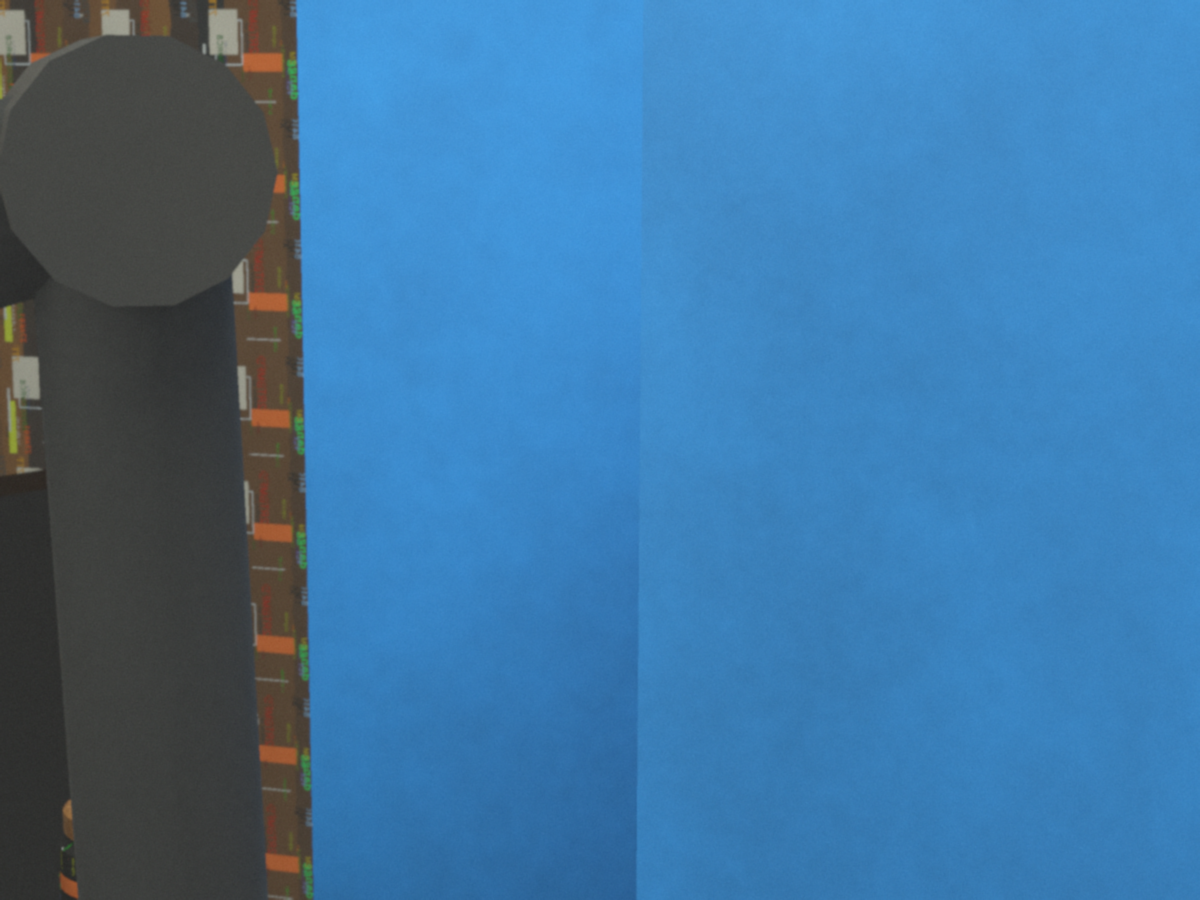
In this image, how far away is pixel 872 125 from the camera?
0.652 metres

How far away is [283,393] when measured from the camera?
3.482 m

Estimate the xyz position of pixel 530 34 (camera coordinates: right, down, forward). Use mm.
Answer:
(-35, -207, 1066)

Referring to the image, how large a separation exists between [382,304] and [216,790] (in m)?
0.612

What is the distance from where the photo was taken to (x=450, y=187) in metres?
1.090

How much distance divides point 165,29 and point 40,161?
308.2 centimetres

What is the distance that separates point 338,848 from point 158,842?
2.179 ft

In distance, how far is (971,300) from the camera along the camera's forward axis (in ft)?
2.114

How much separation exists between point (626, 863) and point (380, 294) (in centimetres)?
32.5

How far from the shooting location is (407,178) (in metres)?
1.094

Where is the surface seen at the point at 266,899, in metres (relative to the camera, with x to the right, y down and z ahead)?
(-0.084, 0.114, 0.542)

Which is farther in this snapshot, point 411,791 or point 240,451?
point 411,791

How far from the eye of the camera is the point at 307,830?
360.0cm

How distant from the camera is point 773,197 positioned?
67.2 centimetres

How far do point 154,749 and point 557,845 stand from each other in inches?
25.36

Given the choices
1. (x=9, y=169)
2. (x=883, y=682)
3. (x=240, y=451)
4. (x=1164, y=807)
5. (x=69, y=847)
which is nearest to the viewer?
(x=9, y=169)

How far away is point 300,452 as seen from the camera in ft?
11.452

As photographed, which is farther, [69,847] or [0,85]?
[0,85]

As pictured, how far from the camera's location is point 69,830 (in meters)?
1.128

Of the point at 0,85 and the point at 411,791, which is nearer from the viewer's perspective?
the point at 411,791

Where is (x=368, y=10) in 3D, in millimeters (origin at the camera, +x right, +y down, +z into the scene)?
(-117, -223, 1085)

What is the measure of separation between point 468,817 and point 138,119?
72.2cm

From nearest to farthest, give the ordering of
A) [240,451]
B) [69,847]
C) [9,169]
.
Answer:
[9,169], [240,451], [69,847]
